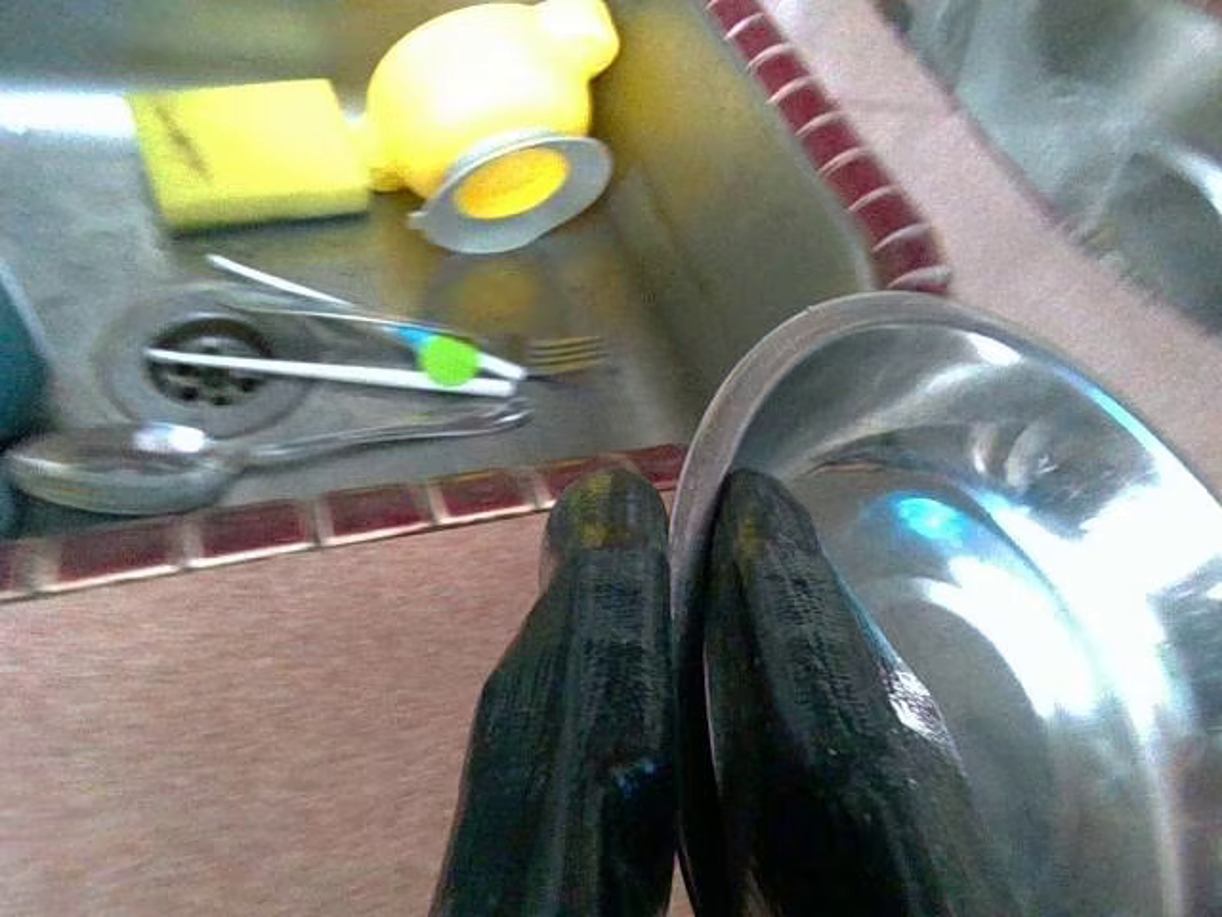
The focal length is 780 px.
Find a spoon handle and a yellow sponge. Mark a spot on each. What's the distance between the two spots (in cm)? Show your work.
Spoon handle: pixel (434, 425), depth ≈ 32.5 cm
Yellow sponge: pixel (264, 151), depth ≈ 33.6 cm
Gap in the image plane ≈ 14.3 cm
Depth gap = 33.6 − 32.5 = 1.1 cm
Total distance = √(gap in the image plane² + depth gap²) = √(14.3² + 1.1²) = 14.3 cm
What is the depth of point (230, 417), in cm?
30.3
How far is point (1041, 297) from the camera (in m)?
0.240
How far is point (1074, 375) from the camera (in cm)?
15.2
